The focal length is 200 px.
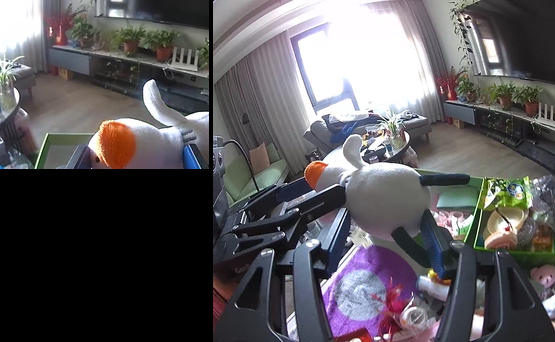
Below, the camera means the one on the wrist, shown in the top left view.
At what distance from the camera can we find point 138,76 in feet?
5.81

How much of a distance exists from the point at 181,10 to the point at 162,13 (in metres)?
0.18

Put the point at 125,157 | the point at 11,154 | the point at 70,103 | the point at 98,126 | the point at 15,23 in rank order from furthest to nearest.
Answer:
the point at 15,23 → the point at 70,103 → the point at 98,126 → the point at 11,154 → the point at 125,157

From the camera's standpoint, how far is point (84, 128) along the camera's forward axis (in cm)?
149.2

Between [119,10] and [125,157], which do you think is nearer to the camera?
[125,157]

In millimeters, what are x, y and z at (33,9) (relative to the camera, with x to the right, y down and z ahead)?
(-957, -972, 2366)

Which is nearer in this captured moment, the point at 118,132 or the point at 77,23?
the point at 118,132

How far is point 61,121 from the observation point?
5.214 ft

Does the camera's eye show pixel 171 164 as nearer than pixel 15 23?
Yes

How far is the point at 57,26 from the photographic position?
225.5cm

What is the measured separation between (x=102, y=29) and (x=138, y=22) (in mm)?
471

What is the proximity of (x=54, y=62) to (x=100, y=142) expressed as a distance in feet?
8.24

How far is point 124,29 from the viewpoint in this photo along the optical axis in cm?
179.0

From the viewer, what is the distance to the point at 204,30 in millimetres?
1485

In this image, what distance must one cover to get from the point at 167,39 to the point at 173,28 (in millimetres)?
190

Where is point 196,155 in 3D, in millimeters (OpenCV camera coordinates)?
(47, 37, 90)

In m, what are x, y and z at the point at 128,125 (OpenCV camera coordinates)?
(0.013, 0.022, 0.106)

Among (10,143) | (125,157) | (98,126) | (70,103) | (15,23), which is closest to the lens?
(125,157)

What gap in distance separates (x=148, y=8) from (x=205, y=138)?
1.81m

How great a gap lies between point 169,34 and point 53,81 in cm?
150.4

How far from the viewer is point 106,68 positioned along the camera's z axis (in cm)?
201.9

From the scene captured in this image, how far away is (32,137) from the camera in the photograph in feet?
3.79

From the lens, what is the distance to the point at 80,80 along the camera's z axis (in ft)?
7.97
